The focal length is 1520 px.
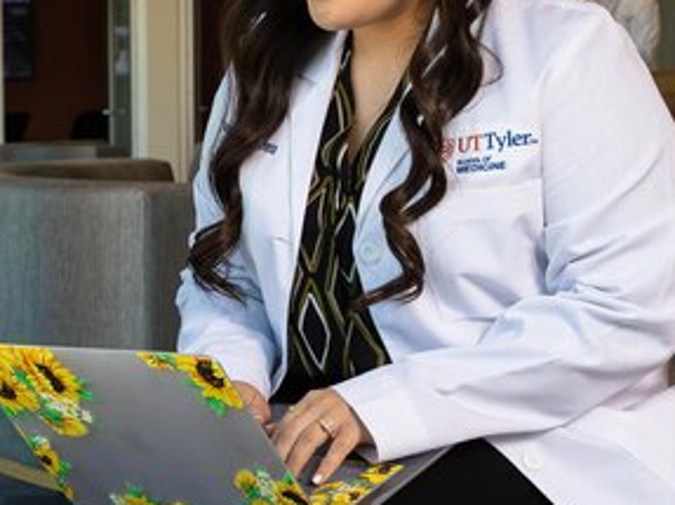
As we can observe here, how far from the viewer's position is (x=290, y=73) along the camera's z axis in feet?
5.85

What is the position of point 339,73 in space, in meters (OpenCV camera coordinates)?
(0.00, -0.20, 1.77)

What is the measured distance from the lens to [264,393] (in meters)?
1.71

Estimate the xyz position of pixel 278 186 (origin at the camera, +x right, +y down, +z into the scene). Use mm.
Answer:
(-68, -74, 1732)

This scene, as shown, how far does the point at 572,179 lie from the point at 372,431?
1.05 ft

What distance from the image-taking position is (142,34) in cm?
950

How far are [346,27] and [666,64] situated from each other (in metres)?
8.53

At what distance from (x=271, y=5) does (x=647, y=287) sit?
1.80ft

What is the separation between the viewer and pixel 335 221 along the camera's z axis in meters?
1.70

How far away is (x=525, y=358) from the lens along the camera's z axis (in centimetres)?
152

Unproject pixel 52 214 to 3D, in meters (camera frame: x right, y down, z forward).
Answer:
(-0.56, -0.07, 3.02)

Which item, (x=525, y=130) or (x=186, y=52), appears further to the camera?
(x=186, y=52)

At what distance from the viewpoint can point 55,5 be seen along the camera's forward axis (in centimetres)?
1321

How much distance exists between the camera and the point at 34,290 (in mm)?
3062

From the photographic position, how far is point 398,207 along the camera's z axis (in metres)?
1.61

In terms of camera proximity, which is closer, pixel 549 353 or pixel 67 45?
pixel 549 353

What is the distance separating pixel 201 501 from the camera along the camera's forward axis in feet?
4.75

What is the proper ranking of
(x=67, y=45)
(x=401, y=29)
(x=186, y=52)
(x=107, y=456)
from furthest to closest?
(x=67, y=45) → (x=186, y=52) → (x=401, y=29) → (x=107, y=456)

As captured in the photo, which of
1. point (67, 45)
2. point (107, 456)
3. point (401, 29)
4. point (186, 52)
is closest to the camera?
point (107, 456)

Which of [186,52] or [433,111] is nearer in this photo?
[433,111]

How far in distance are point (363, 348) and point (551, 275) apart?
0.21 meters

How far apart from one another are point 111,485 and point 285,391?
322mm

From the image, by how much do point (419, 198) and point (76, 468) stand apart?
0.44 meters
